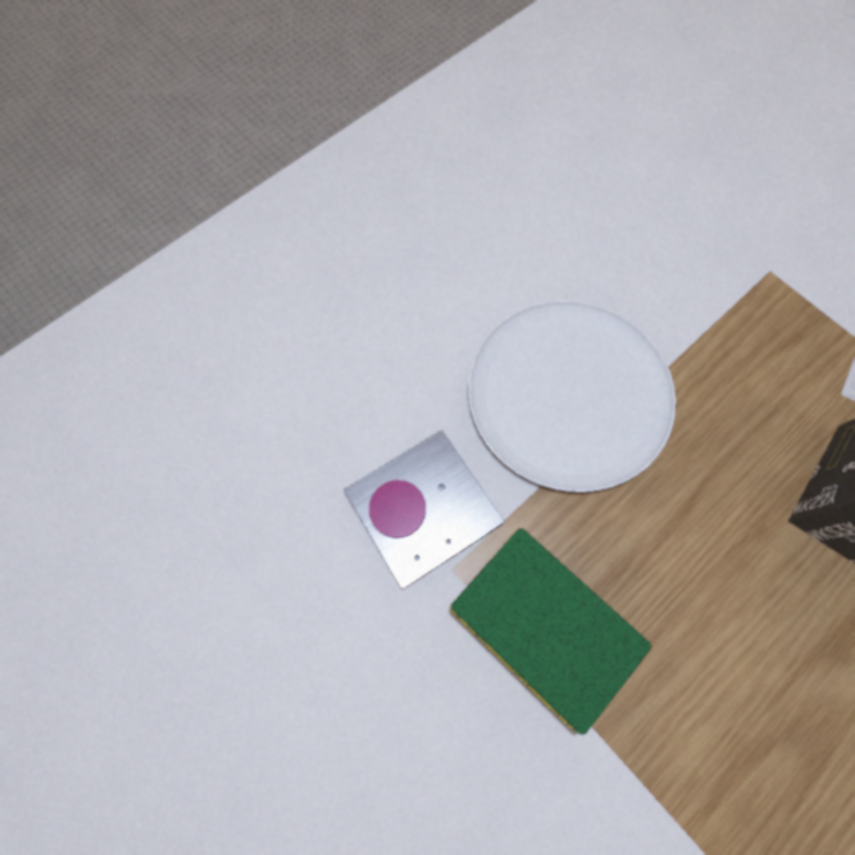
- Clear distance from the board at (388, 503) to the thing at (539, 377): 0.02m
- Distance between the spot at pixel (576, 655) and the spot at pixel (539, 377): 0.20m
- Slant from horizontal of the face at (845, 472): 90 deg
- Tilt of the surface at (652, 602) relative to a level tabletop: 0 deg
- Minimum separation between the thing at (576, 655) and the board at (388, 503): 0.01m
